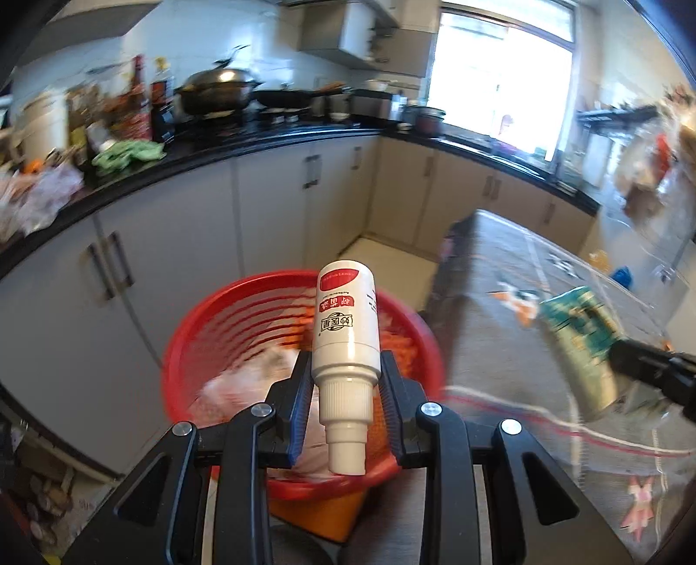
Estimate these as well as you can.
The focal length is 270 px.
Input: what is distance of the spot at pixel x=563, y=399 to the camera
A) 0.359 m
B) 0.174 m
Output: B
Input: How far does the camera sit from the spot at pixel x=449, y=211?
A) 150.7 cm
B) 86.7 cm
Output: A
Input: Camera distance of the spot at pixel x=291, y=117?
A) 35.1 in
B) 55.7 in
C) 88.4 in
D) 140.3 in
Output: A
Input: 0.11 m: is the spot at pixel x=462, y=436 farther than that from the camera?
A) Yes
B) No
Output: B
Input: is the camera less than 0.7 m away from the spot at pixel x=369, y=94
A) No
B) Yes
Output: A
